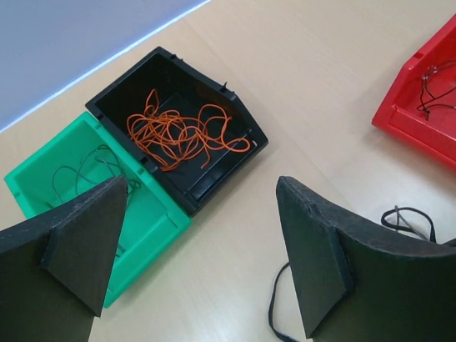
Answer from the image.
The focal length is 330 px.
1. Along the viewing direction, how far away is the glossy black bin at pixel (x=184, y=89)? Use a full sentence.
The glossy black bin appears at a camera distance of 0.434 m.
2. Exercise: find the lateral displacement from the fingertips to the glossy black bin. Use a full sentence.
The lateral shift required before the jaws line up with the glossy black bin is 0.032 m left.
